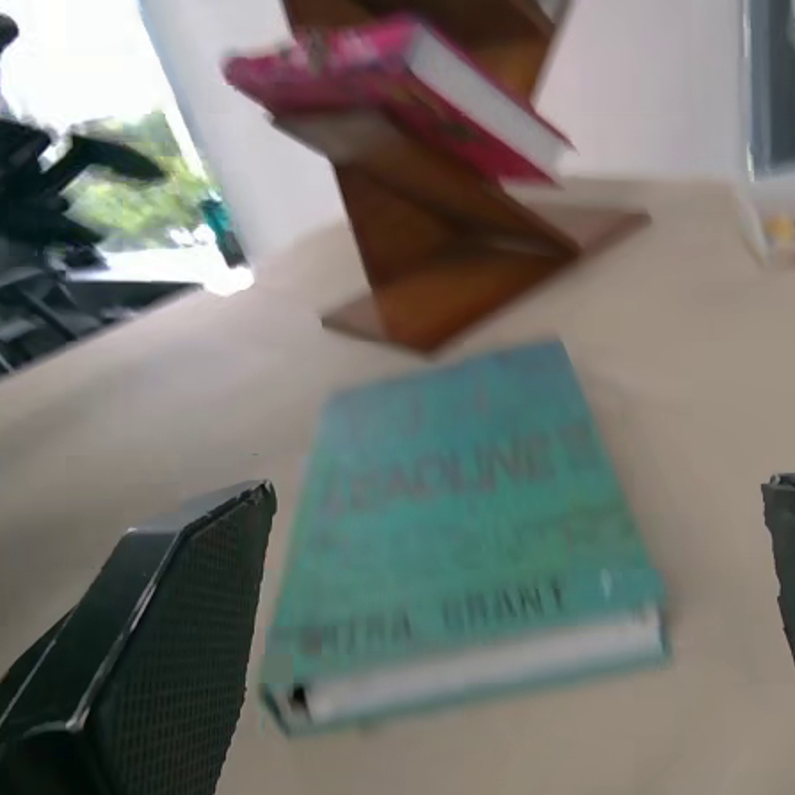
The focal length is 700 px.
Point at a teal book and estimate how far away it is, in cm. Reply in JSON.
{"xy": [465, 516], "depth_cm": 32.7}
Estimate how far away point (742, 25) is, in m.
0.830
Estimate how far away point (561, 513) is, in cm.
31.0
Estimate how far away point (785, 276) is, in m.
0.475
